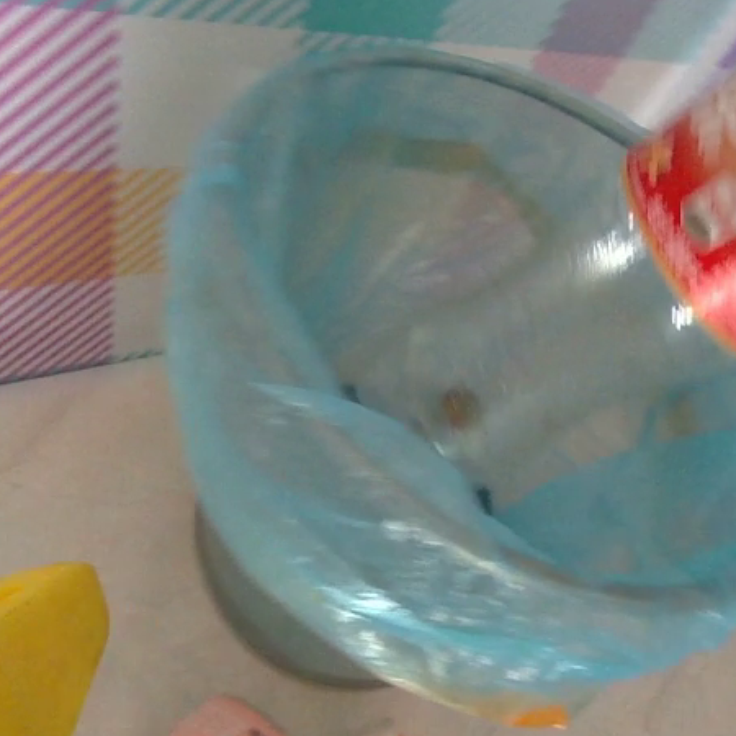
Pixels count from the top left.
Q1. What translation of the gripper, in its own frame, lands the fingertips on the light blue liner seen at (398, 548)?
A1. 6 millimeters left / 40 millimeters down / 53 millimeters forward.

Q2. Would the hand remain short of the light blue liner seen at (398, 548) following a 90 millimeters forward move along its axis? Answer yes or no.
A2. No.

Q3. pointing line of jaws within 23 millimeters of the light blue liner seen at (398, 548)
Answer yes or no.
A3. No.

